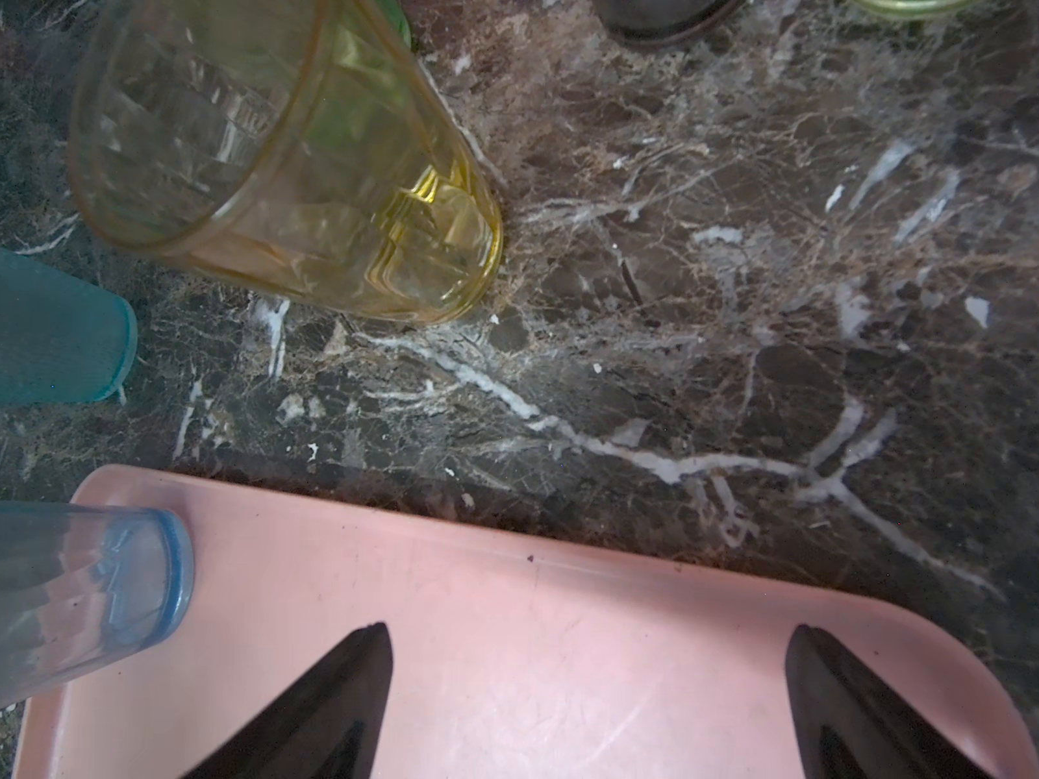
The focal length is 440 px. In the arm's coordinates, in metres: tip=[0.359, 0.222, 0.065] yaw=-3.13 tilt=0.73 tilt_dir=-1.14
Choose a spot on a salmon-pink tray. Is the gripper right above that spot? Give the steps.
Salmon-pink tray: pixel (579, 661)
Spot straight below the gripper: (632, 602)
Error right in the picture ≈ -0.017 m
Error up in the picture ≈ -0.019 m
Picture right, in the arm's axes = (cos(yaw), sin(yaw)) = (cos(-3.13), sin(-3.13)) = (-1.000, -0.012)
Picture up, in the arm's axes = (-sin(yaw), cos(yaw)) = (0.012, -1.000)
Move = error right × picture right + error up × picture up = -0.017 × (-1.000, -0.012) + (-0.019) × (0.012, -1.000) = (0.017, 0.019) m
New position = tip + move = (0.359, 0.222) + (0.017, 0.019) = (0.376, 0.241) m
Distance to move = √(0.017² + 0.019²) = 0.025 m
Lined up (within 0.02 m)? 0.025 ≥ 0.02, so no
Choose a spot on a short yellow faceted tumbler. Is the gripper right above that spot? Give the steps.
Short yellow faceted tumbler: pixel (272, 160)
Spot straight below the gripper: (632, 602)
Error right in the picture ≈ -0.046 m
Error up in the picture ≈ 0.091 m
Picture right, in the arm's axes = (cos(yaw), sin(yaw)) = (cos(-3.13), sin(-3.13)) = (-1.000, -0.012)
Picture up, in the arm's axes = (-sin(yaw), cos(yaw)) = (0.012, -1.000)
Move = error right × picture right + error up × picture up = -0.046 × (-1.000, -0.012) + 0.091 × (0.012, -1.000) = (0.047, -0.090) m
New position = tip + move = (0.359, 0.222) + (0.047, -0.090) = (0.406, 0.132) m
Distance to move = √(0.047² + (-0.090)²) = 0.102 m
Lined up (within 0.02 m)? 0.102 ≥ 0.02, so no
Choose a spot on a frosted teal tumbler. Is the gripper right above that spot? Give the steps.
Frosted teal tumbler: pixel (73, 363)
Spot straight below the gripper: (632, 602)
Error right in the picture ≈ -0.277 m
Error up in the picture ≈ 0.092 m
Picture right, in the arm's axes = (cos(yaw), sin(yaw)) = (cos(-3.13), sin(-3.13)) = (-1.000, -0.012)
Picture up, in the arm's axes = (-sin(yaw), cos(yaw)) = (0.012, -1.000)
Move = error right × picture right + error up × picture up = -0.277 × (-1.000, -0.012) + 0.092 × (0.012, -1.000) = (0.278, -0.089) m
New position = tip + move = (0.359, 0.222) + (0.278, -0.089) = (0.637, 0.133) m
Distance to move = √(0.278² + (-0.089)²) = 0.292 m
Lined up (within 0.02 m)? 0.292 ≥ 0.02, so no
